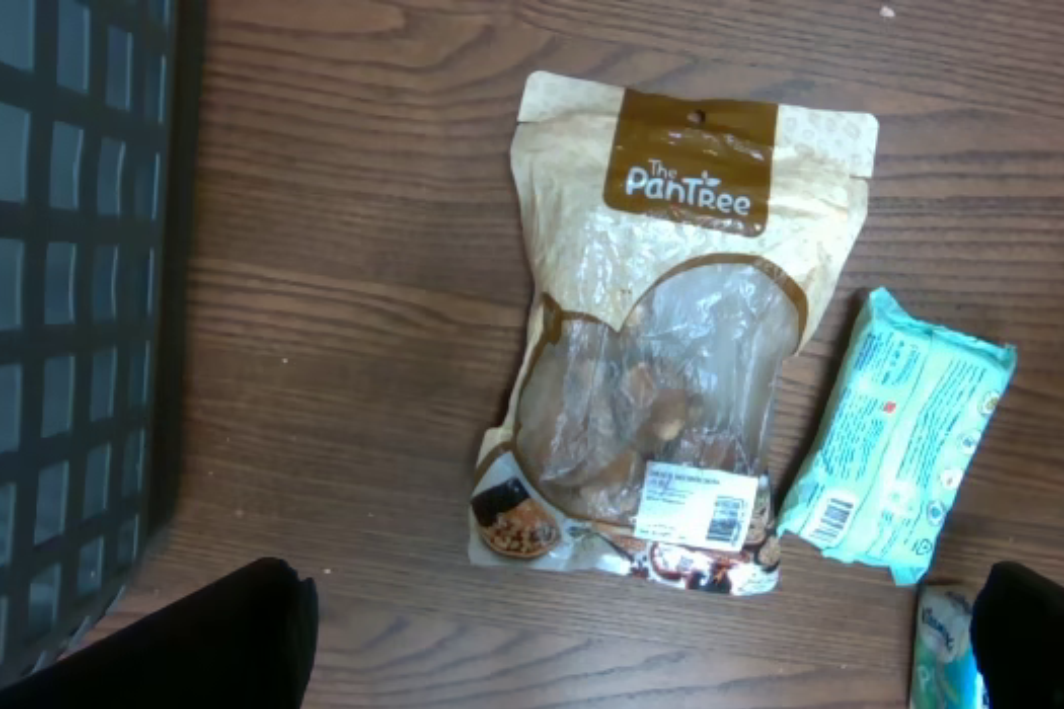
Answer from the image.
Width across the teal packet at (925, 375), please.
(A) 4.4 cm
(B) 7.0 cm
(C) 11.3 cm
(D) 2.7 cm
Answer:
B
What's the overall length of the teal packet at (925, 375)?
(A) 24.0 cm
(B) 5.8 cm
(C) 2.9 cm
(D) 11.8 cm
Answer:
D
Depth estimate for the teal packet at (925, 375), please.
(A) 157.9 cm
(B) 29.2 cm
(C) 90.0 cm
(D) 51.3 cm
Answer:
B
